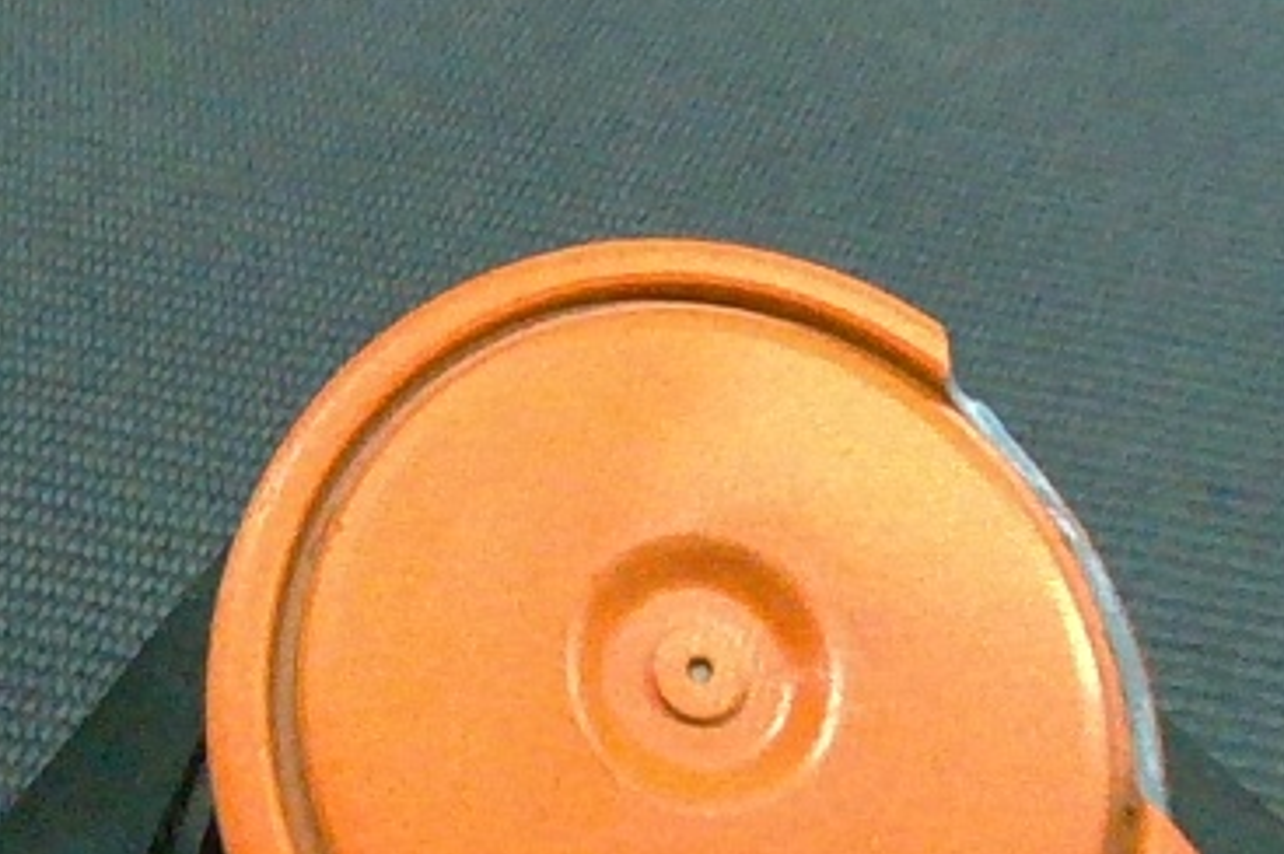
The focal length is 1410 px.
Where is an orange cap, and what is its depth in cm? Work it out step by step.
Pixel: (680, 691)
Edges: (215, 645), (1131, 645)
Apparent size = 1131 - 215 = 916 px
Real size ≈ 4.5 cm
Depth = focal length × real size / apparent size = 1410 × 4.5 / 916 = 6.9 cm
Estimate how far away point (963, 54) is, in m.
0.208
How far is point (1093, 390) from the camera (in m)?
0.175
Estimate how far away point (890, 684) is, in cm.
6.7
